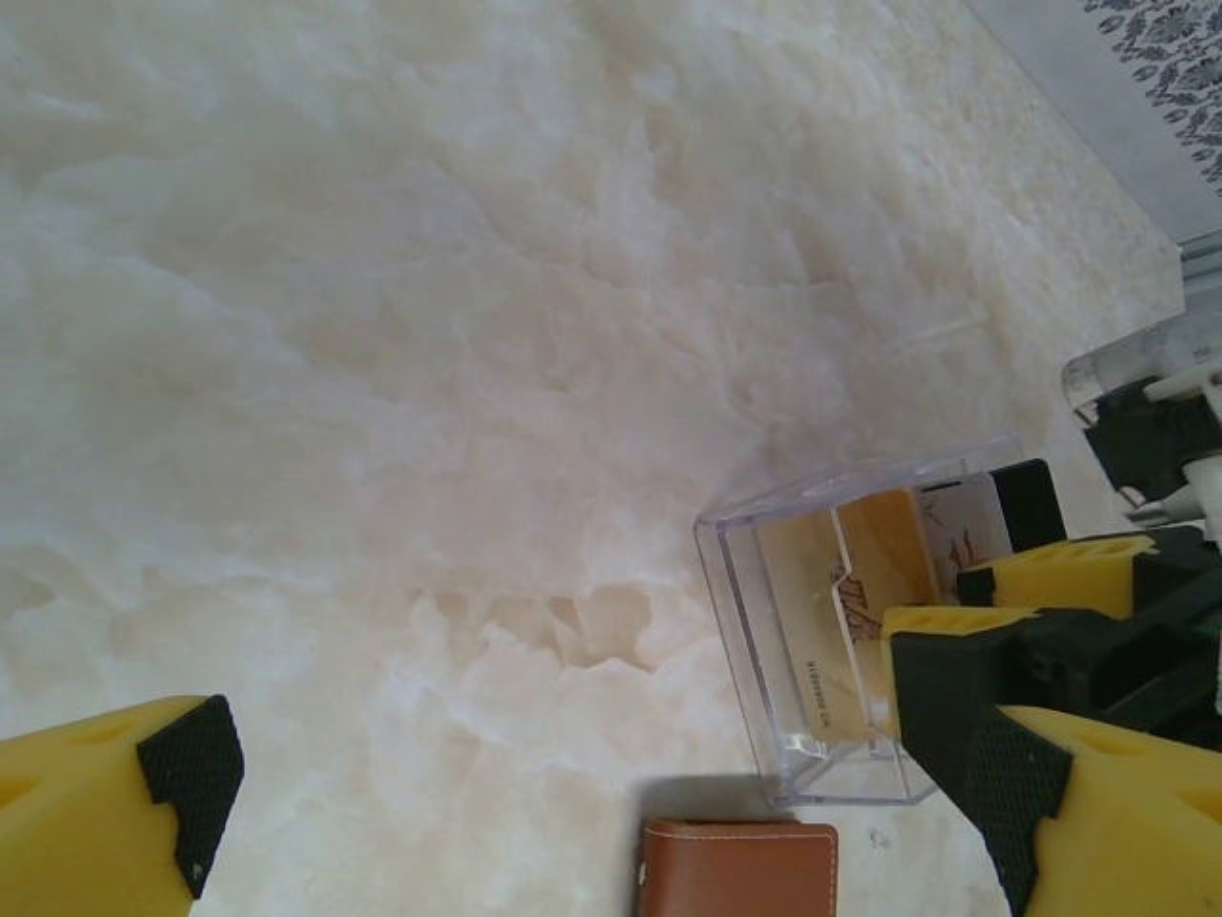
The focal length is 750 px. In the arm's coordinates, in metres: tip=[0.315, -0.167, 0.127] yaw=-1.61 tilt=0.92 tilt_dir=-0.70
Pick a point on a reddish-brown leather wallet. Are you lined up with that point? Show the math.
Reddish-brown leather wallet: at (701, 870)
Where the gripper would land, going straight down: (308, 686)
Gap right in the image ~ 0.112 m
Gap up in the image ~ -0.056 m
Image right, in the arm's axes = (cos(yaw), sin(yaw)) = (cos(-1.61), sin(-1.61)) = (-0.039, -0.999)
Image up, in the arm's axes = (-sin(yaw), cos(yaw)) = (0.999, -0.039)
Move = gap right * image right + gap up * image up = 0.112 * (-0.039, -0.999) + (-0.056) * (0.999, -0.039) = (-0.060, -0.110) m
Target = tip + move = (0.315, -0.167) + (-0.060, -0.110) = (0.255, -0.277) m
Length of the move = sqrt((-0.060)**2 + (-0.110)**2) = 0.125 m
Lined up (within 0.02 m)? 0.125 >= 0.02, so no
